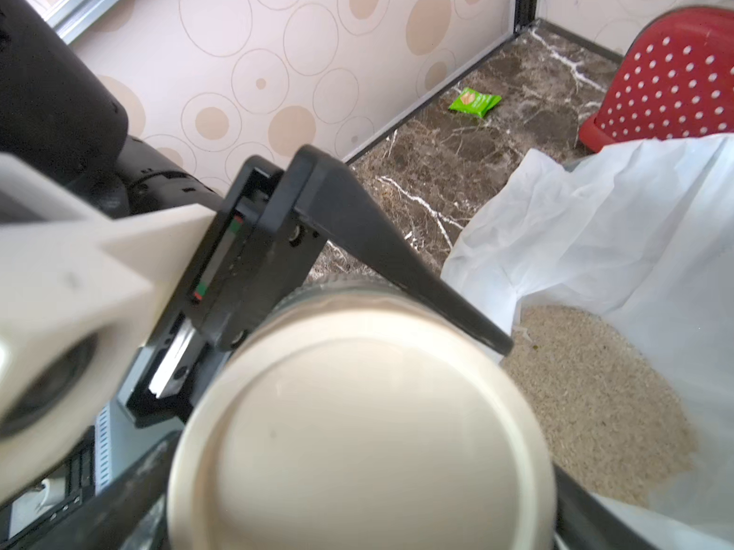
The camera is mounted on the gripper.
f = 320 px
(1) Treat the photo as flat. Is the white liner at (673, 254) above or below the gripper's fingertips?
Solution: Above
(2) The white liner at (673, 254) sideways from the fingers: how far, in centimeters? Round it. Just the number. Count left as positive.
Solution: -26
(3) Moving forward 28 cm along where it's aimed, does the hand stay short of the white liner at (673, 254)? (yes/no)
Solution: No
